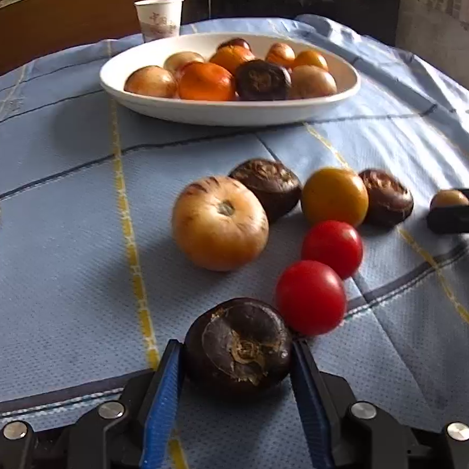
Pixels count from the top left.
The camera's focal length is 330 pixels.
Under the rule 'ignore the paper cup unless it is the farther of it and the dark fruit @ <239, 344> from the lens', is the paper cup ignored?
no
Would a leftward swipe starting at the dark fruit @ <239, 344>, as seen by the camera, head toward the paper cup?
yes
If the paper cup and the dark fruit @ <239, 344> swapped places, which way would the paper cup have to move across the image, right or left?
right
